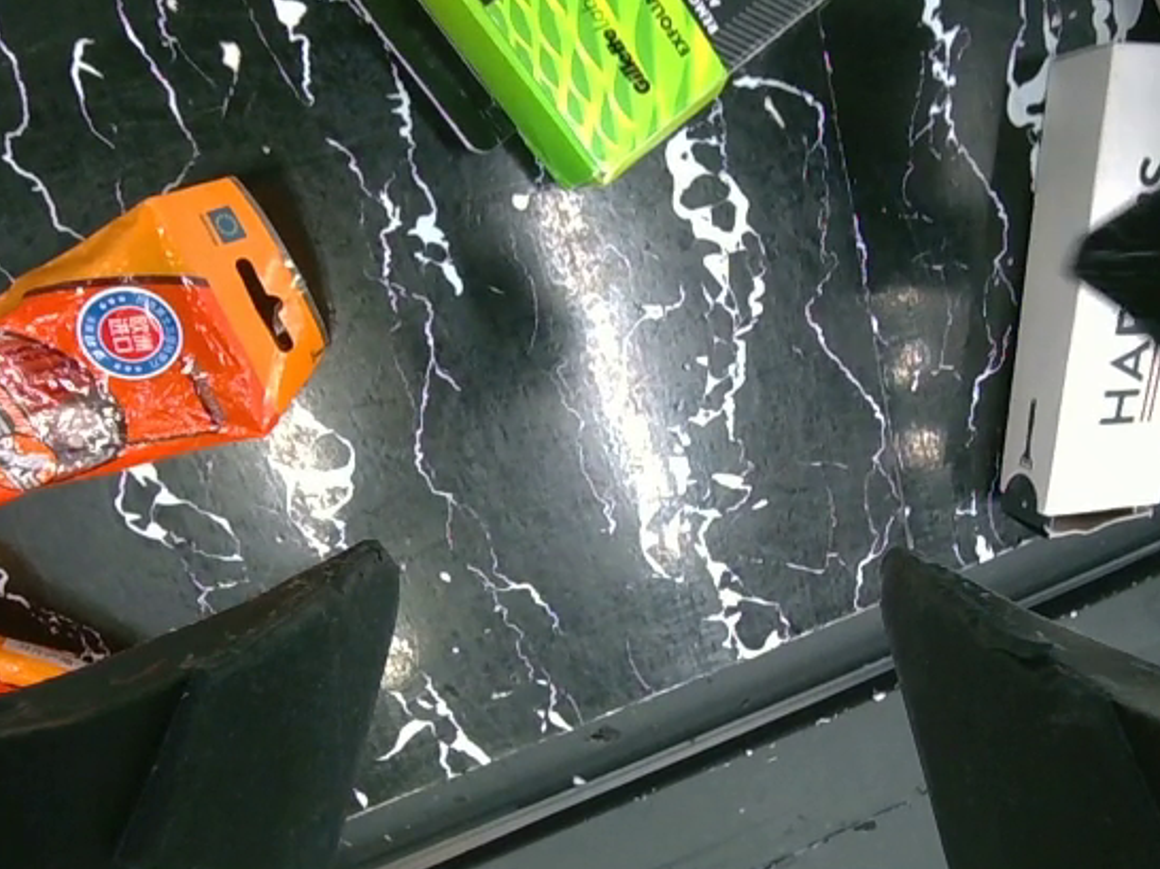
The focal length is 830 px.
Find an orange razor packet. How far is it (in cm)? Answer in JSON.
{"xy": [168, 338], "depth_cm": 23.0}
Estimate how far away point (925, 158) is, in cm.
29.7
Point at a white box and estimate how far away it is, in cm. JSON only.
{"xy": [1131, 109], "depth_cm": 27.4}
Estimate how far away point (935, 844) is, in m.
0.393
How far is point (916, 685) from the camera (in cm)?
13.7
